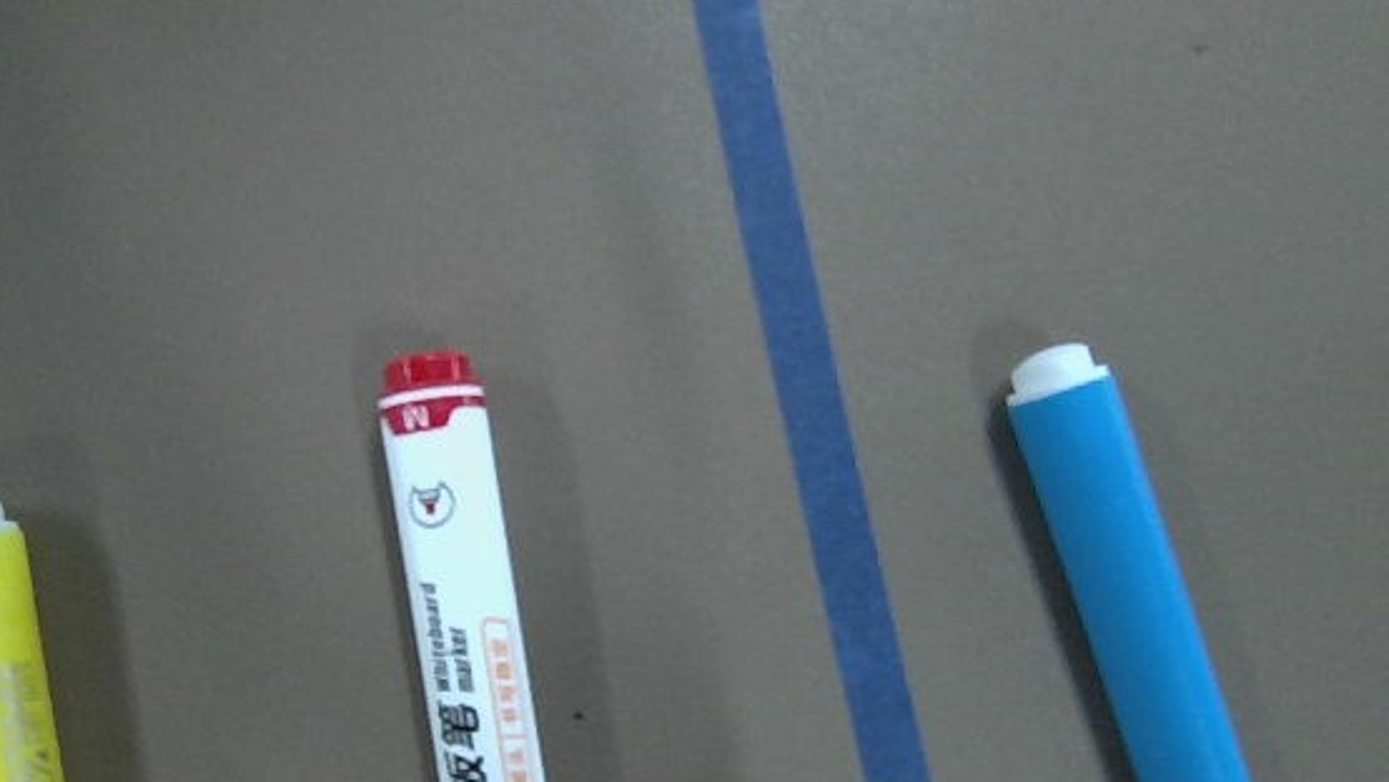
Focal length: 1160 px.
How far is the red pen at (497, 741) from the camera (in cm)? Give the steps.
Actual size: about 1.5 cm
Opposite edges: (435, 751), (536, 735)
Size in the image = sqrt((536 - 435)^2 + (751 - 735)^2) = 102 px
Distance = focal length * actual size / size in the image = 1160 * 1.5 / 102 = 17.1 cm
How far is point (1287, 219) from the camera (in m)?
0.186
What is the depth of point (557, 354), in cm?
18.0
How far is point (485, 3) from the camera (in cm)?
18.0
